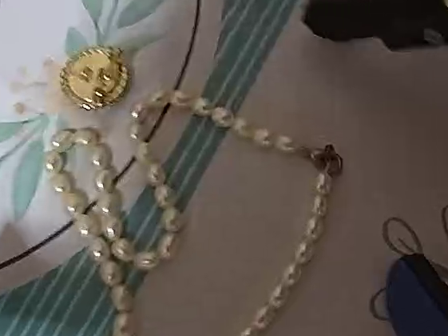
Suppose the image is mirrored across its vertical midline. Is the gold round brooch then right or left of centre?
right
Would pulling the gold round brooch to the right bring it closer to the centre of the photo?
yes
